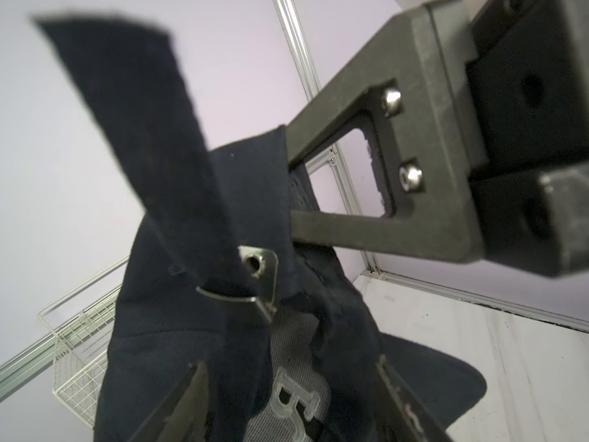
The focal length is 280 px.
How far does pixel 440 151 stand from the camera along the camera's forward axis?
0.07 metres

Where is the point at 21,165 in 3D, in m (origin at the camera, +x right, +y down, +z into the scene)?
(-0.401, -0.077, 0.411)

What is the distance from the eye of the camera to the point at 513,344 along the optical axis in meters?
0.55

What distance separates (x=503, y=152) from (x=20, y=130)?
57.4 cm

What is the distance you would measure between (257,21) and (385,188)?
68.8cm

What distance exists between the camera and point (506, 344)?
55.3cm

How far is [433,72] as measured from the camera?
72 mm

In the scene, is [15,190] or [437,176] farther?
[15,190]

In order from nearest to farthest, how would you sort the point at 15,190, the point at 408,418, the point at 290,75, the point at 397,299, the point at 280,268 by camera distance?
the point at 408,418
the point at 280,268
the point at 15,190
the point at 290,75
the point at 397,299

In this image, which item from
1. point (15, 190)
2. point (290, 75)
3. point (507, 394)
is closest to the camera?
point (15, 190)

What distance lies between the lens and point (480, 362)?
1.785 feet

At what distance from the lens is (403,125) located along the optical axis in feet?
0.25

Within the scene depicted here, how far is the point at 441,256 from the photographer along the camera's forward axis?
0.08 metres

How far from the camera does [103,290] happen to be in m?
0.48

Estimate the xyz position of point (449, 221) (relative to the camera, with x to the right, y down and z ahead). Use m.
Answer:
(0.041, 0.000, 0.074)

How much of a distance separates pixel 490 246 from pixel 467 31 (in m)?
0.05

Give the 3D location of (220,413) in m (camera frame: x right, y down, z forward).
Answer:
(-0.024, 0.059, 0.091)

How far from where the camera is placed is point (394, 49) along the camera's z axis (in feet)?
0.25

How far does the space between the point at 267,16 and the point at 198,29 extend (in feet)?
0.60

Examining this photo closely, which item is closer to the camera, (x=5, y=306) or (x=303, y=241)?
(x=303, y=241)

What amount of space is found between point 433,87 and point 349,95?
0.074ft

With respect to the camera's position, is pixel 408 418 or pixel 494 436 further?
pixel 494 436

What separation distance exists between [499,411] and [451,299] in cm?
25.7
